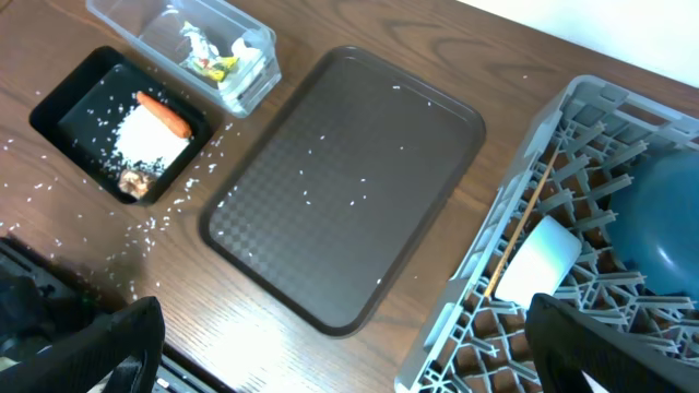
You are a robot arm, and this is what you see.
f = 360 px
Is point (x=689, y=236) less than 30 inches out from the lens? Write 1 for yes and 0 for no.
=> 1
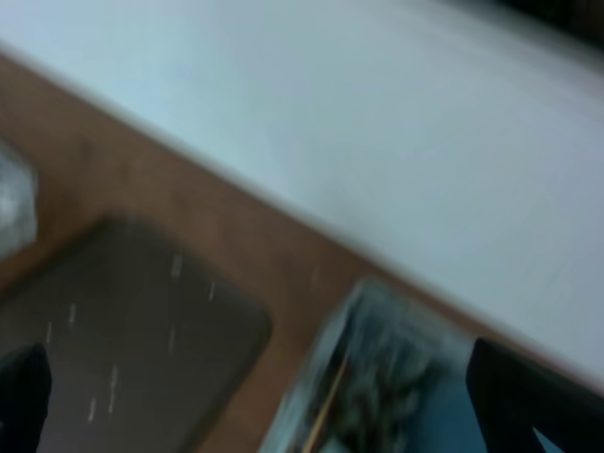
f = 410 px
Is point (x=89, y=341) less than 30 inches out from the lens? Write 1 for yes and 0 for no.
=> 1
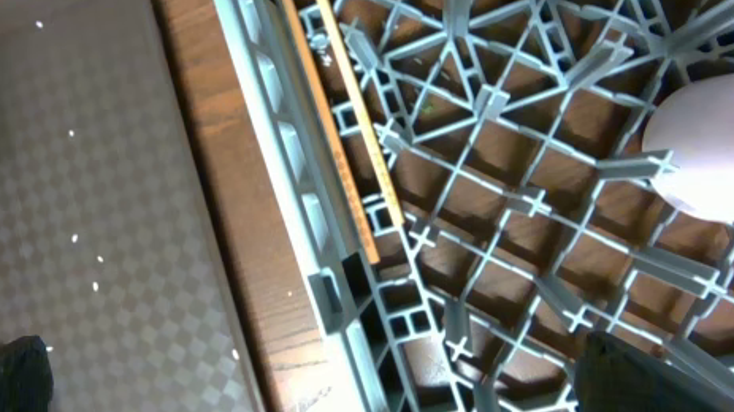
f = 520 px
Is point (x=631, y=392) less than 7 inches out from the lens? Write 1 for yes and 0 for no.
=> 1
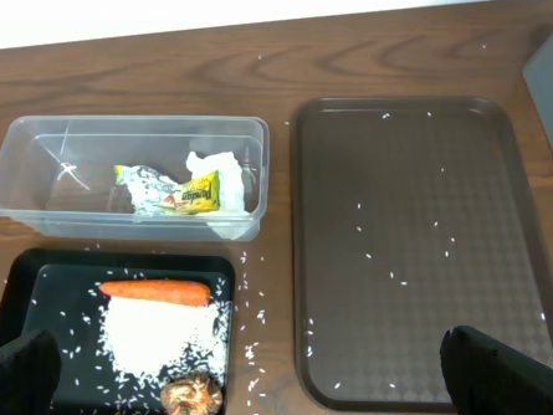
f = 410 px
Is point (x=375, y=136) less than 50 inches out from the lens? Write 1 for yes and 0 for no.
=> 1
